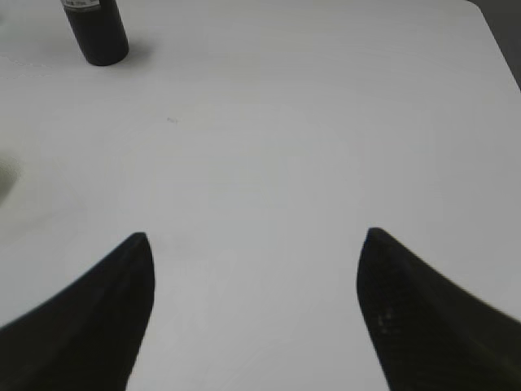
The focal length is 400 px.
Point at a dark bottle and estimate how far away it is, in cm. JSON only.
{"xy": [94, 19], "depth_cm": 46.0}
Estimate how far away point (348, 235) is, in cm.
35.5
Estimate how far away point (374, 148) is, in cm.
41.8
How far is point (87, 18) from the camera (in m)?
0.455
